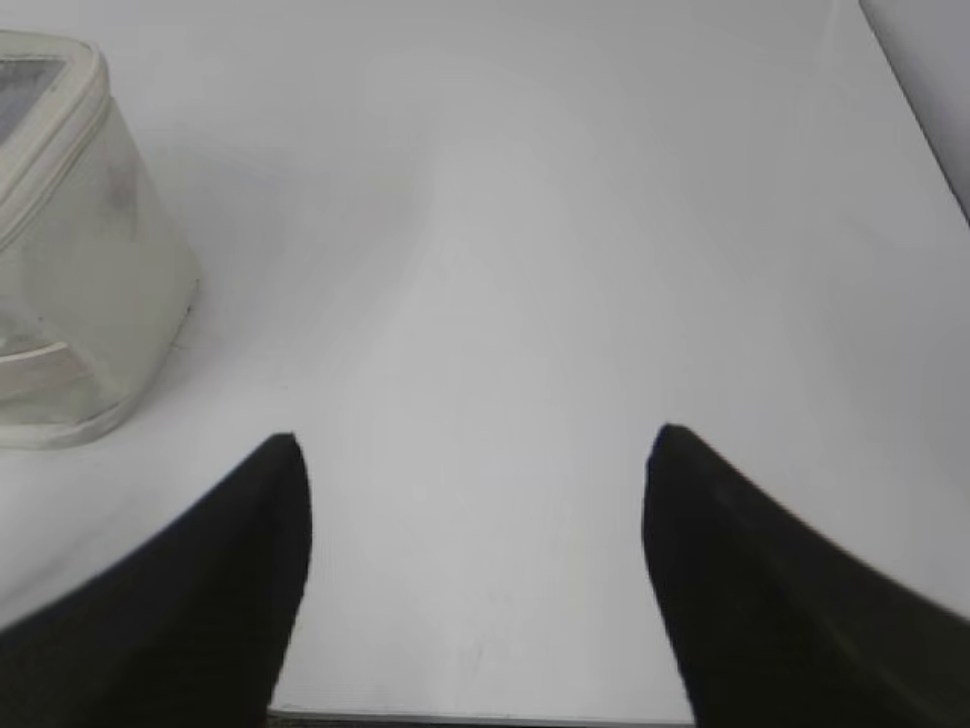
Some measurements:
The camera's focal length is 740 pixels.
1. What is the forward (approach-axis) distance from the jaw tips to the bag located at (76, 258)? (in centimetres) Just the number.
20.5
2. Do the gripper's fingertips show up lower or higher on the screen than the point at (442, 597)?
higher
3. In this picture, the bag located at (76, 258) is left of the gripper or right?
left
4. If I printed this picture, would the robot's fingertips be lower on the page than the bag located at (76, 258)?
yes
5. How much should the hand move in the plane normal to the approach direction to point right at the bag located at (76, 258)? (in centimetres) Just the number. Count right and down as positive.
(-16.6, 2.7)
